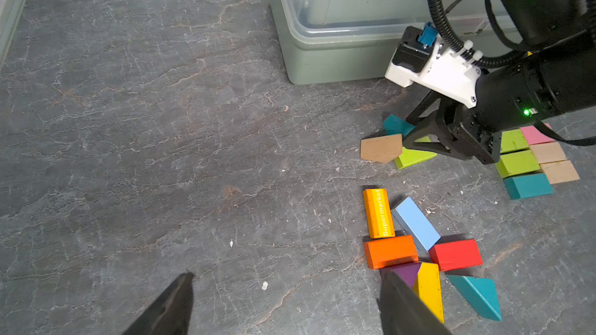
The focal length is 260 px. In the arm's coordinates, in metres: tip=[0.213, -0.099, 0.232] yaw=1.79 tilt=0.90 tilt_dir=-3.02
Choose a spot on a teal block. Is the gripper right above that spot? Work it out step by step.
Teal block: pixel (476, 290)
Spot straight below the gripper: (263, 277)
Error right in the image ≈ 0.247 m
Error up in the image ≈ -0.015 m
Image right, in the arm's axes = (cos(yaw), sin(yaw)) = (cos(1.79), sin(1.79)) = (-0.217, 0.976)
Image up, in the arm's axes = (-sin(yaw), cos(yaw)) = (-0.976, -0.217)
Move = error right * image right + error up * image up = 0.247 * (-0.217, 0.976) + (-0.015) * (-0.976, -0.217) = (-0.039, 0.244) m
New position = tip + move = (0.213, -0.099) + (-0.039, 0.244) = (0.174, 0.145) m
Length of the move = sqrt((-0.039)^2 + 0.244^2) = 0.247 m
Lined up (within 0.02 m)? 0.247 >= 0.02, so no
